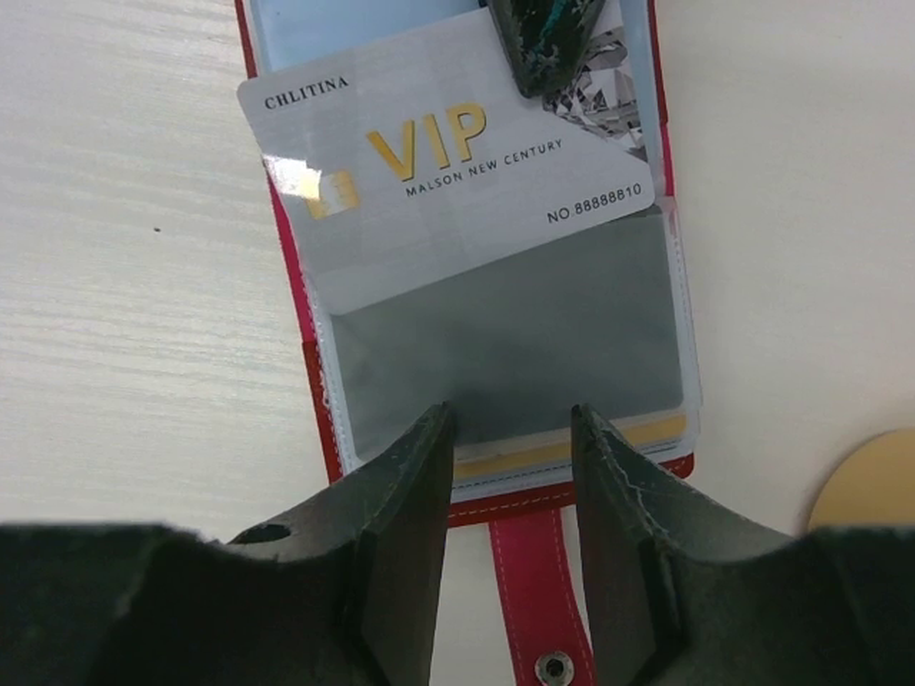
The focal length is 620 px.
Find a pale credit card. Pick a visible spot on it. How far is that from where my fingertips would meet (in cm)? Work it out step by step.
Where the fingertips would meet: at (510, 415), depth ≈ 15.0 cm
Pale credit card: at (438, 172), depth ≈ 14.1 cm
Forward = object depth - fingertip depth = 14.1 - 15.0 = -0.9 cm
Right of the fingertips ≈ -1.6 cm
Down from the fingertips ≈ -5.6 cm
Straight-line distance = √(forward² + right² + down²) = √((-0.9)² + (-1.6)² + (-5.6)²) = 5.9 cm
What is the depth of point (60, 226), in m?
0.147
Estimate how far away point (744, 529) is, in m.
0.076
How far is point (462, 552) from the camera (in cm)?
17.7
